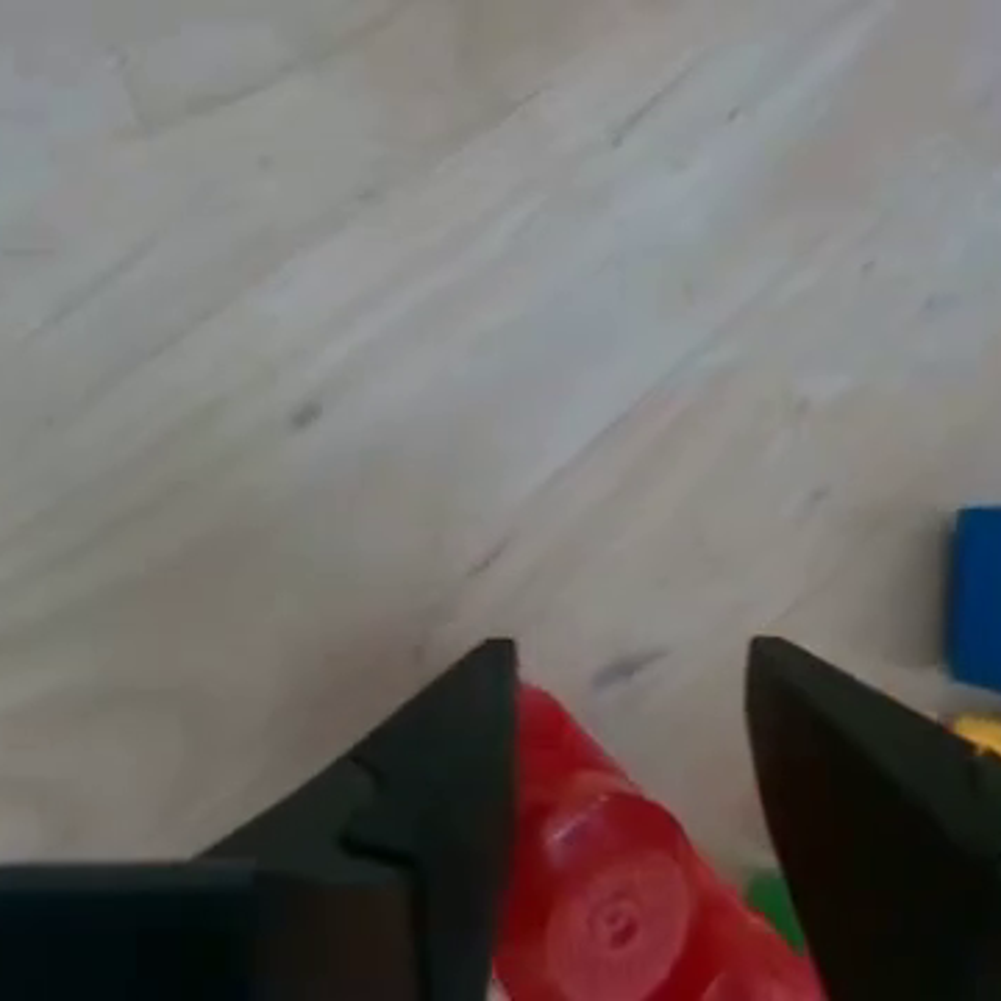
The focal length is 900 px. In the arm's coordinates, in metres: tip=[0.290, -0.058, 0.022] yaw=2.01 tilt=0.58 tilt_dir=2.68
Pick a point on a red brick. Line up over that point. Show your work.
Red brick: at (604, 868)
Where the gripper would land: (520, 637)
Gap right in the image ≈ -0.013 m (measured parallel to the ground, though from here the point appears right of the landing spot)
Gap up in the image ≈ -0.017 m
Image right, in the arm's axes = (cos(yaw), sin(yaw)) = (cos(2.01), sin(2.01)) = (-0.425, 0.905)
Image up, in the arm's axes = (-sin(yaw), cos(yaw)) = (-0.905, -0.425)
Move = gap right × image right + gap up × image up = -0.013 × (-0.425, 0.905) + (-0.017) × (-0.905, -0.425) = (0.021, -0.005) m
Goal = tip + move = (0.290, -0.058) + (0.021, -0.005) = (0.311, -0.063) m
Length of the move = √(0.021² + (-0.005)²) = 0.022 m
Lined up already (within 0.02 m)? 0.022 ≥ 0.02, so no
